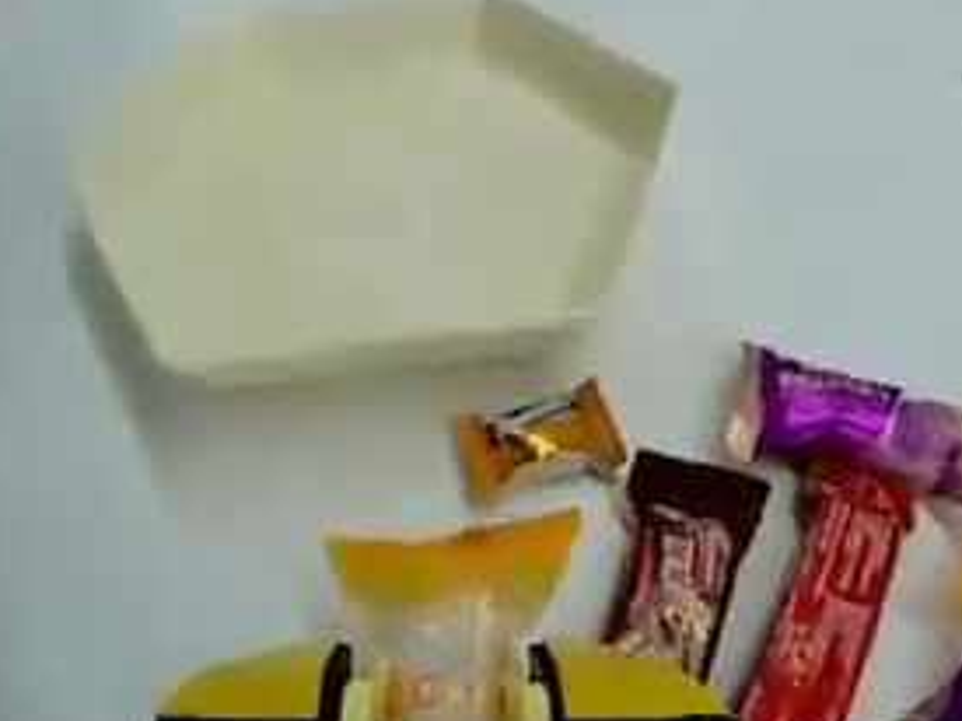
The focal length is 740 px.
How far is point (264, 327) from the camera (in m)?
0.225
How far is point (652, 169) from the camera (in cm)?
22.9
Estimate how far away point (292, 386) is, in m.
0.216
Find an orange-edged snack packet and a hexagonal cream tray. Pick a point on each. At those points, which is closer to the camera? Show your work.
Orange-edged snack packet: at (564, 435), depth ≈ 19.2 cm
Hexagonal cream tray: at (383, 180), depth ≈ 26.8 cm
Compare the depths: 19.2 < 26.8
Closer: orange-edged snack packet
